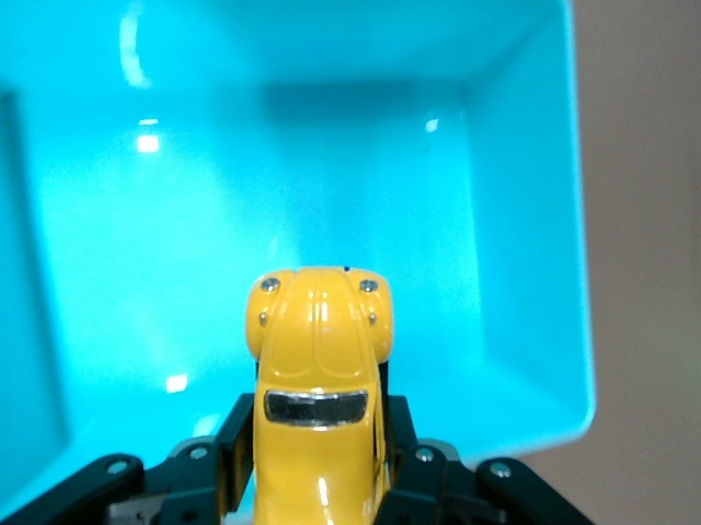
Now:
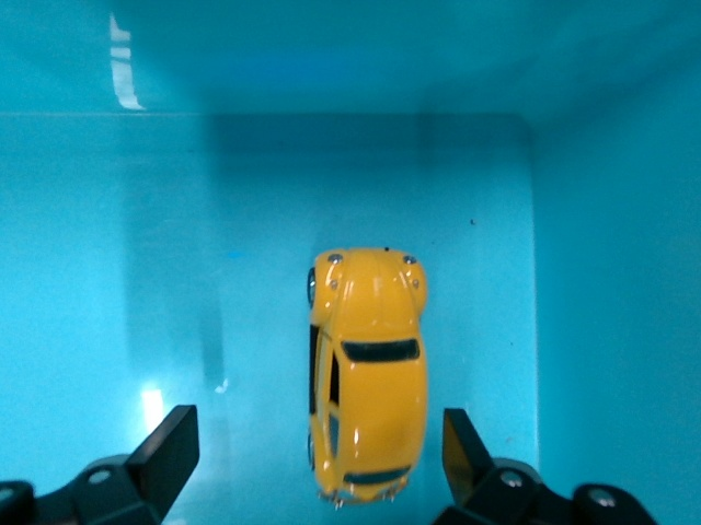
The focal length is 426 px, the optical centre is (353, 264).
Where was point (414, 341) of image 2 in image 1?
moved
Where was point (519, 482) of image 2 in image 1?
on the gripper
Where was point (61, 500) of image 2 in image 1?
on the gripper
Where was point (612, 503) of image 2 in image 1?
on the gripper
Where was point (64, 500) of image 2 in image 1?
on the gripper
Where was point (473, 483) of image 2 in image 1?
on the gripper
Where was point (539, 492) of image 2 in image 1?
on the gripper
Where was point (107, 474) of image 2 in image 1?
on the gripper
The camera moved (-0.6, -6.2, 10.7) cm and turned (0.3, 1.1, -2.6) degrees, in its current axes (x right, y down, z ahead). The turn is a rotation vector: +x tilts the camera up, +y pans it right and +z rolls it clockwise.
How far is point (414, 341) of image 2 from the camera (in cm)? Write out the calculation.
Match in image 1: it moved, so can't triangulate
Depth ~ 17.3 cm
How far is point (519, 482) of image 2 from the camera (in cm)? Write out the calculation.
Match in image 1: it moves with the camera, so can't triangulate
Depth ~ 10.3 cm
